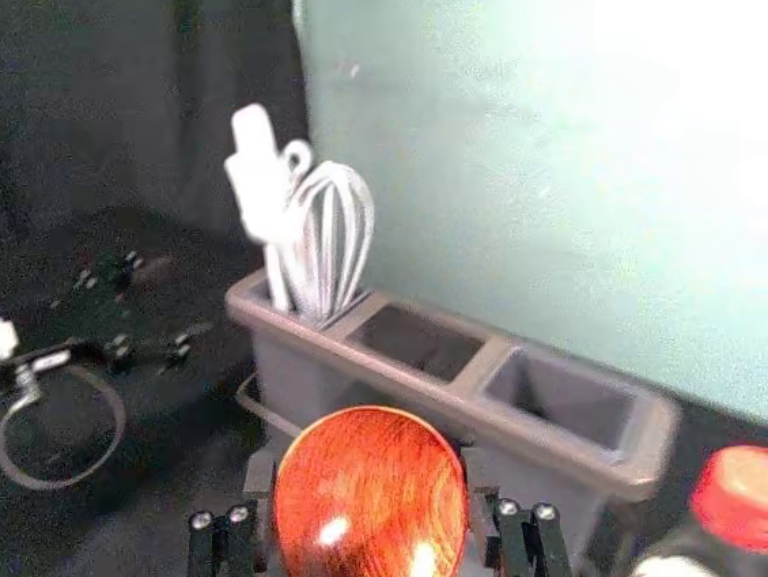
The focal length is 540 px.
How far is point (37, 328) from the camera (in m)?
0.370
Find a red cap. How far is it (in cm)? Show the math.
Location: (730, 497)
Edge pixels: (729, 448), (729, 542)
Span in the image = 542 - 448 = 94 px
True span ≈ 3.3 cm
Distance from the camera = focal length * true span / span in the image = 540 * 3.3 / 94 = 19.0 cm
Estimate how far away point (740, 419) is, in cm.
43.0
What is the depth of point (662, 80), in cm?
61.1
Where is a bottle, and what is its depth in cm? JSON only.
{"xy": [711, 557], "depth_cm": 20.1}
